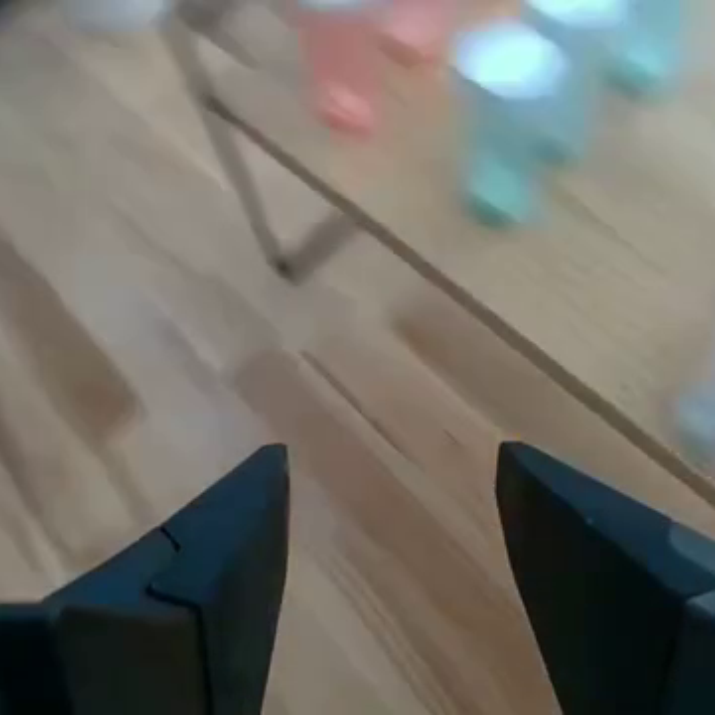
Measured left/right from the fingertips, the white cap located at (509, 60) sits 35 millimetres to the right.
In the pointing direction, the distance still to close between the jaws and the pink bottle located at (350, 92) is 195 millimetres.
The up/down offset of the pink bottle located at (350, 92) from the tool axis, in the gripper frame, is 66 millimetres up.
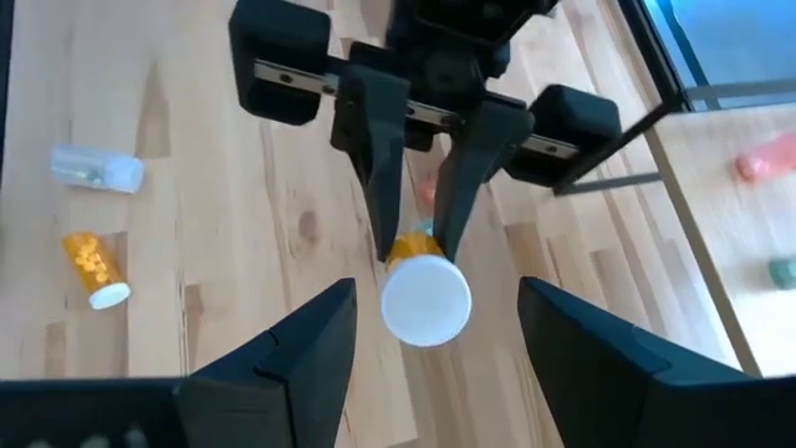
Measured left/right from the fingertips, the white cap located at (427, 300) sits 4 millimetres to the left.
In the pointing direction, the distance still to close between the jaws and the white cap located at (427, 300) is 6 millimetres.
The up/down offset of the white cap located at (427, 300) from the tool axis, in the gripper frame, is 6 millimetres down.
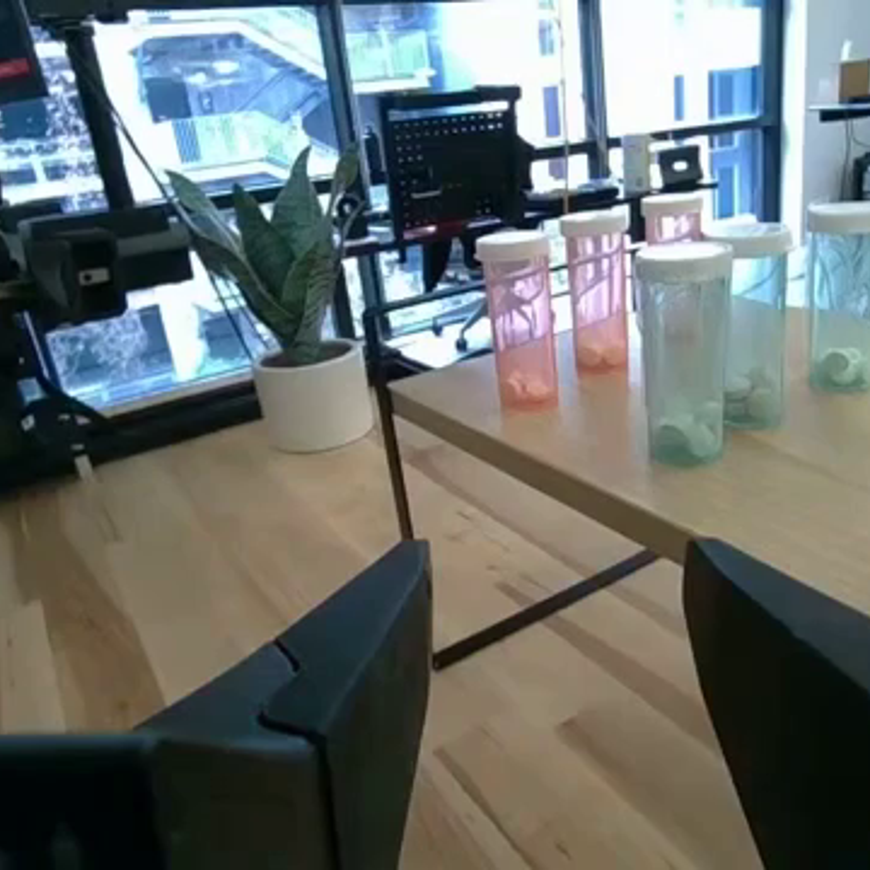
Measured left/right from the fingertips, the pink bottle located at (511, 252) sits 6 millimetres to the left.
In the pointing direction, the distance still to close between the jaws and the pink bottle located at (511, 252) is 178 millimetres.
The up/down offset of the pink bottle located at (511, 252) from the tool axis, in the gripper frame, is 21 millimetres up.
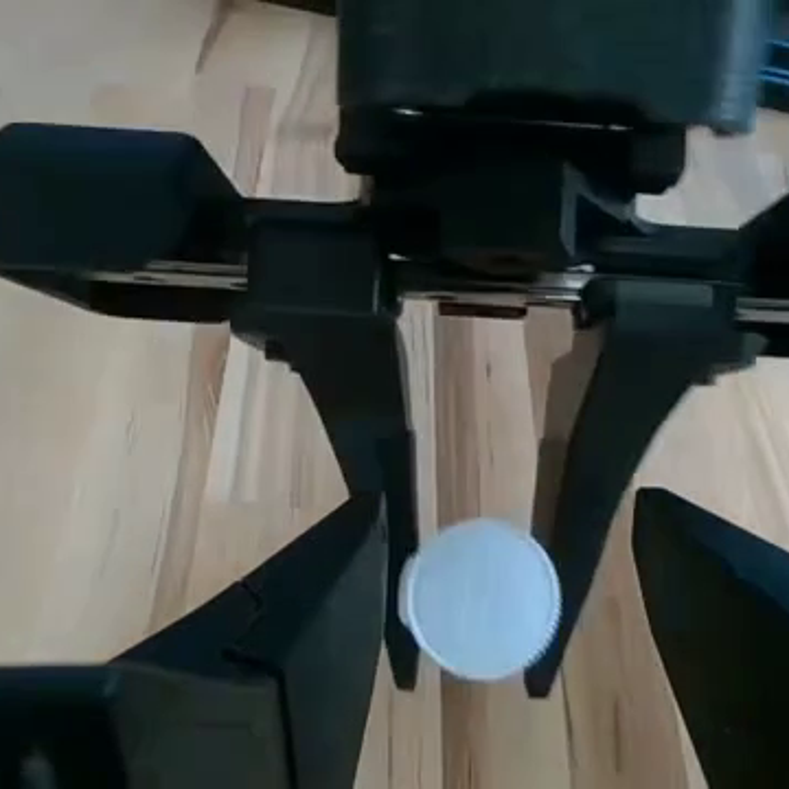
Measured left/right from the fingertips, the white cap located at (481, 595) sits 6 millimetres to the left.
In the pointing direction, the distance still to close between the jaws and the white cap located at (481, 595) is 5 millimetres.
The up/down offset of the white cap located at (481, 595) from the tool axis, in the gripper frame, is 18 millimetres down.
